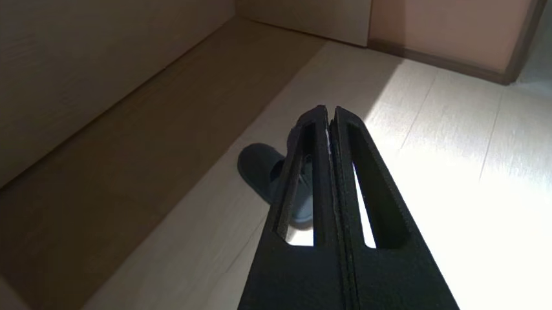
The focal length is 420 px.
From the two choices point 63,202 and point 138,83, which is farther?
point 138,83

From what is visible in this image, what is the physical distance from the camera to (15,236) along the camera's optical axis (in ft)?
2.944

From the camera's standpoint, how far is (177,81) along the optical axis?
1.277m

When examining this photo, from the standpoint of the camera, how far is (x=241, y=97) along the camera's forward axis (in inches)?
47.69

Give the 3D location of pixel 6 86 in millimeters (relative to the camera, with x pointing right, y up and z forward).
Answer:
(-583, 148, 916)

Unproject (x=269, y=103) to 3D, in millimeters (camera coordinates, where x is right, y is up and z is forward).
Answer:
(-16, 149, 1189)

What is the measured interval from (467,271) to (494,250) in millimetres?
82

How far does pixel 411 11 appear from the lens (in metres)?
1.233

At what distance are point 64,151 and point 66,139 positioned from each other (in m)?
0.041

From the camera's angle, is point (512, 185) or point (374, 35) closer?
point (512, 185)

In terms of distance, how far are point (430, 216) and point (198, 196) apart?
1.679ft

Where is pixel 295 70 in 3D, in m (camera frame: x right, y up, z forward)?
(0.061, 0.264, 1.301)

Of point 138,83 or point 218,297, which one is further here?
point 138,83

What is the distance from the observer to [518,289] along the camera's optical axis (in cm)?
77.0

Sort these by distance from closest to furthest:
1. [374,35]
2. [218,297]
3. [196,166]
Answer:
[218,297], [196,166], [374,35]

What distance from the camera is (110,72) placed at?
3.752ft

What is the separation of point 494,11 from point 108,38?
1045 mm

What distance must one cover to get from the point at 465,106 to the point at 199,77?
786mm

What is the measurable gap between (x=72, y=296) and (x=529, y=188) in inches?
38.88

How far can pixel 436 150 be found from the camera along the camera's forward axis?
1040 mm

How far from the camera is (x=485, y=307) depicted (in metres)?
0.748

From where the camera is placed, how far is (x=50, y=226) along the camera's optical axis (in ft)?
2.993

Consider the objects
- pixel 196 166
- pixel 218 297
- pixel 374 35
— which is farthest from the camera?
pixel 374 35
